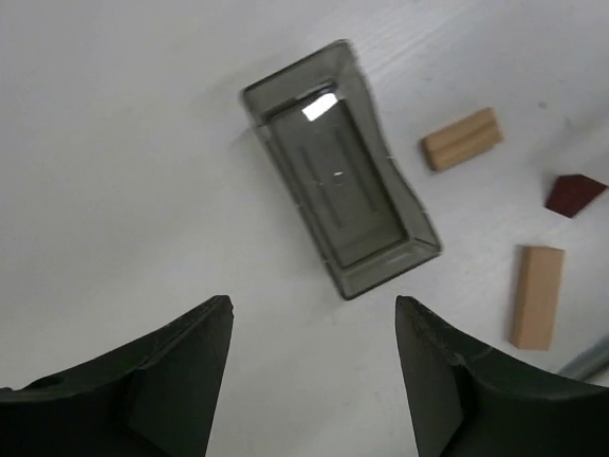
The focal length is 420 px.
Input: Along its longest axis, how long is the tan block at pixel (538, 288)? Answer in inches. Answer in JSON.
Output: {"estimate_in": 3.5}
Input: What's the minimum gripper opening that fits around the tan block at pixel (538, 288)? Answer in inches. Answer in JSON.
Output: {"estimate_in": 1.4}
